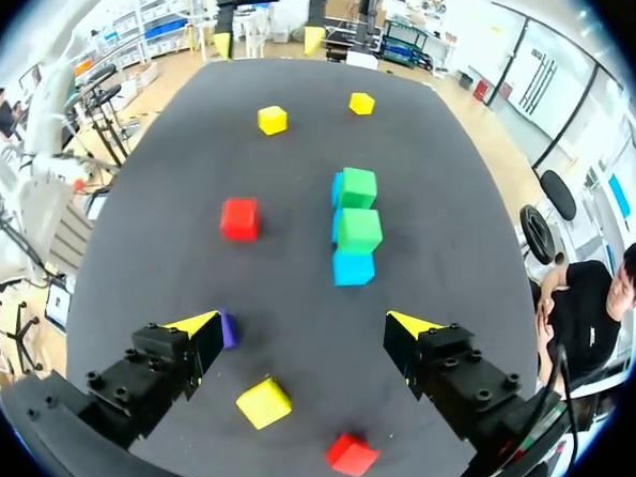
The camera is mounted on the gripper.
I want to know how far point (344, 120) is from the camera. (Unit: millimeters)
Approx. 341 millimeters.

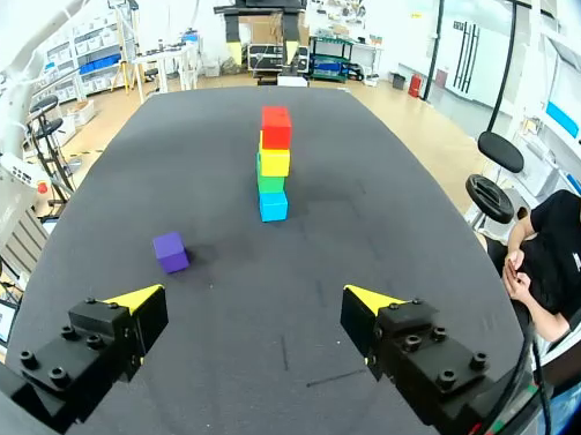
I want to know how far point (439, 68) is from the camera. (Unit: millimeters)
Approx. 3254 millimeters.

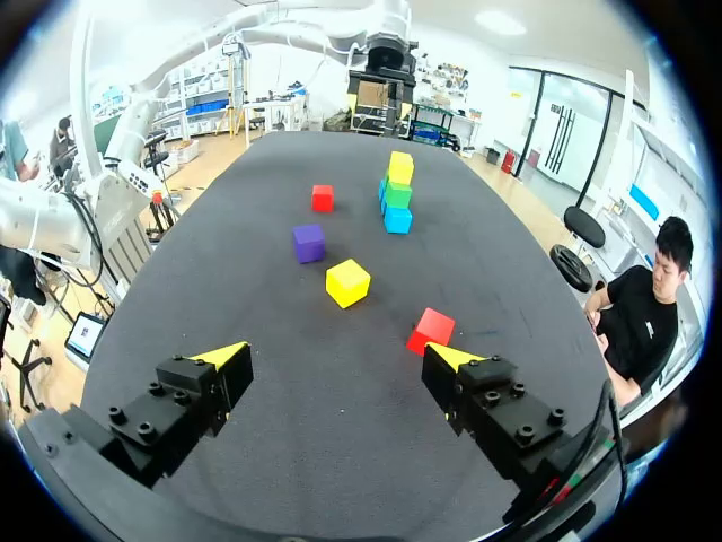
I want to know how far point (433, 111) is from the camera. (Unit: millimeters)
Approx. 3213 millimeters.

